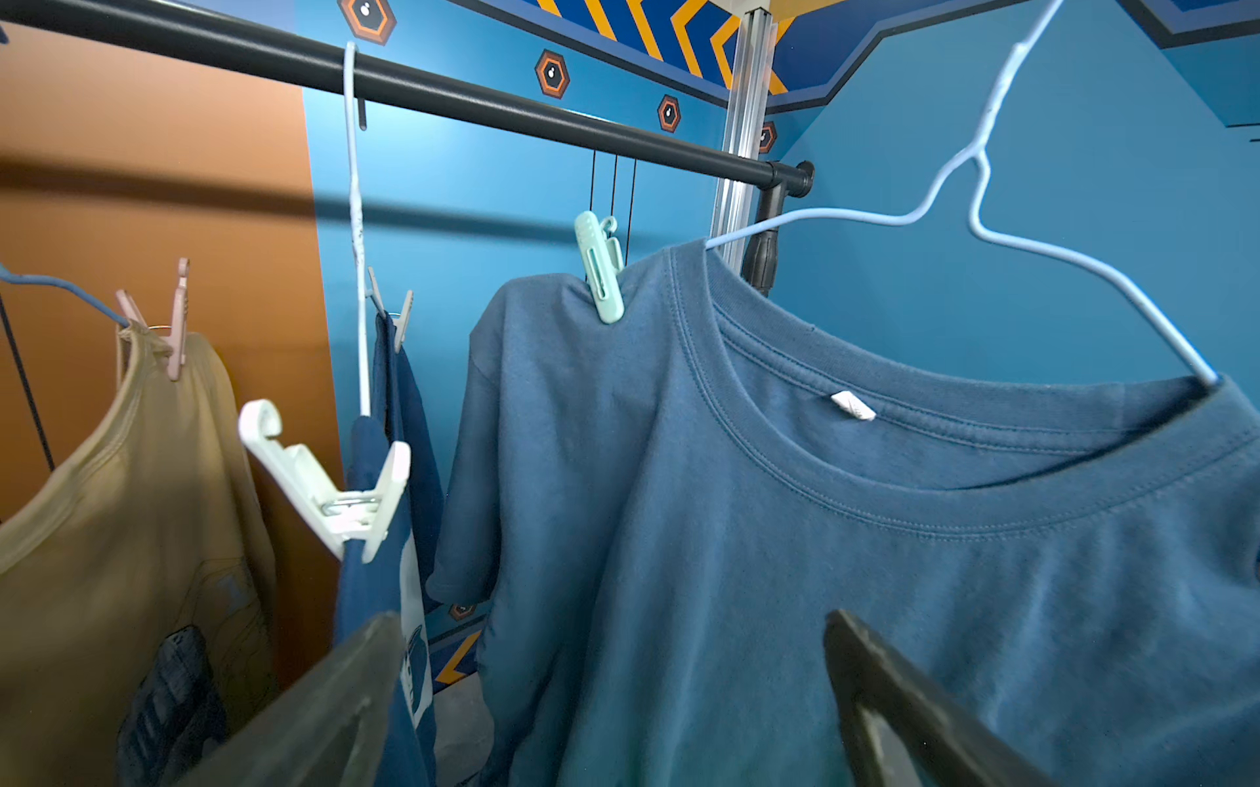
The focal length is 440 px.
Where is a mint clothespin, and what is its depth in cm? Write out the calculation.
Location: (600, 273)
Edges: (593, 212), (612, 322)
Size in the image = sqrt((612 - 593)^2 + (322 - 212)^2) = 112 px
Physical size: about 5.7 cm
Depth = focal length * physical size / size in the image = 440 * 5.7 / 112 = 22.4 cm
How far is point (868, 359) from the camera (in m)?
0.198
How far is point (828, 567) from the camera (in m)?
0.207
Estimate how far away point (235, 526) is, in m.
0.344
